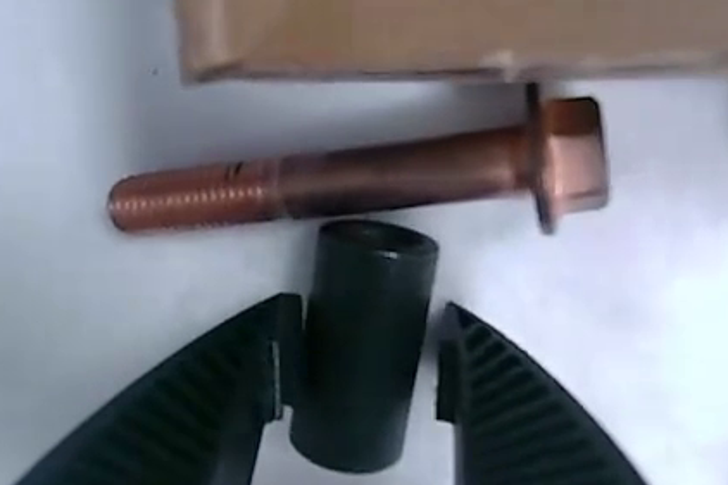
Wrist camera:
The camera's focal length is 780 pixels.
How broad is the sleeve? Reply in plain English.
In reality, the sleeve is 1.8cm wide.
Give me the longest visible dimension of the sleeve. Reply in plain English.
At full length, the sleeve measures close to 3.9cm.
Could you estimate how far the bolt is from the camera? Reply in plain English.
From where the picture was taken, the bolt is about 10.8cm away.
